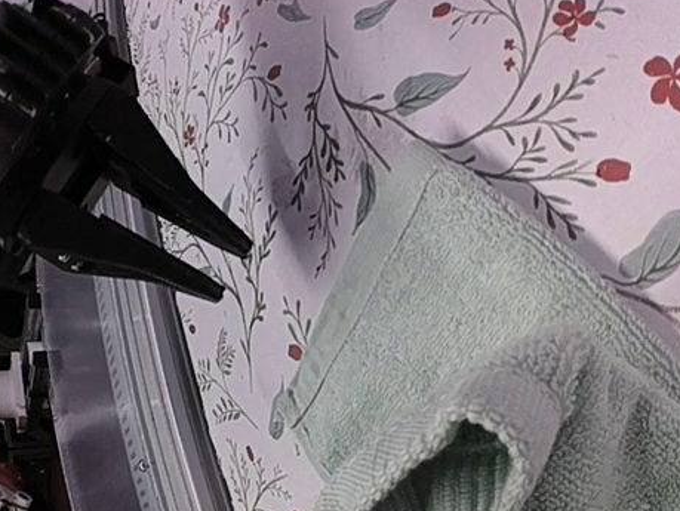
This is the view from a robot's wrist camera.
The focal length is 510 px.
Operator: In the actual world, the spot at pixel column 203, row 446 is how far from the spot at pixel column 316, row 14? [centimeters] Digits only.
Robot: 26.2
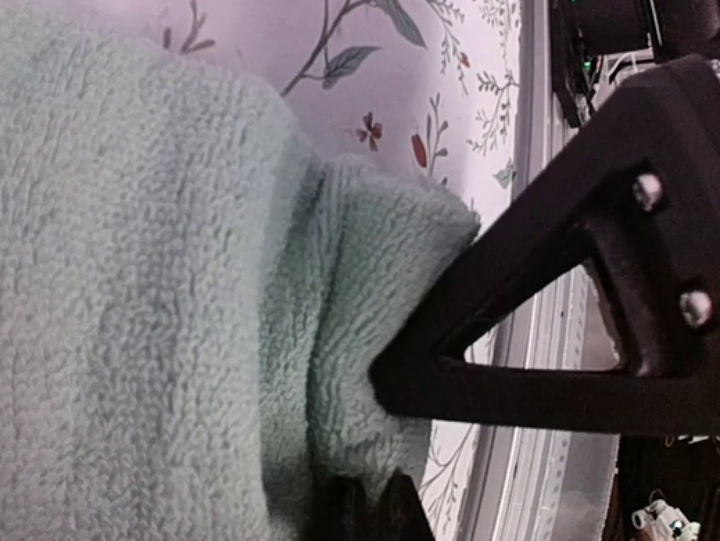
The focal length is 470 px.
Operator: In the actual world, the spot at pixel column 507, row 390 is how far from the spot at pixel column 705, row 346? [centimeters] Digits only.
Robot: 3.5
